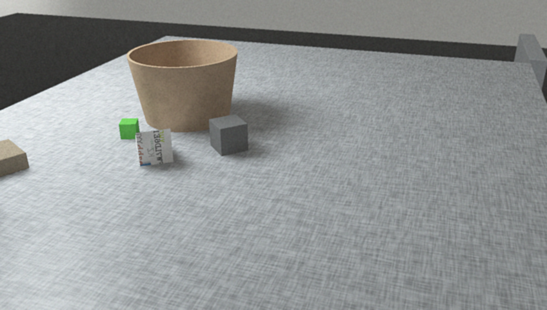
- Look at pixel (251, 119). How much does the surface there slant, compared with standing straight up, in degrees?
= 90
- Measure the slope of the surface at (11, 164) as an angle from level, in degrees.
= 90
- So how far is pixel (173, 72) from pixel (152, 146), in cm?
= 12.5
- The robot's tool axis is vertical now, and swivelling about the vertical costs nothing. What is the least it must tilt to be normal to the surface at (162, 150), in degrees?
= 90
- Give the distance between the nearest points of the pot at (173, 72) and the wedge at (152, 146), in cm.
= 4.0
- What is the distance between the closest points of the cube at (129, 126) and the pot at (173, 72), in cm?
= 2.2
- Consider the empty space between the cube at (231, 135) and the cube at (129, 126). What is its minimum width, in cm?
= 12.0
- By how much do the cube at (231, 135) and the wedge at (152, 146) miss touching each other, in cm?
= 6.1
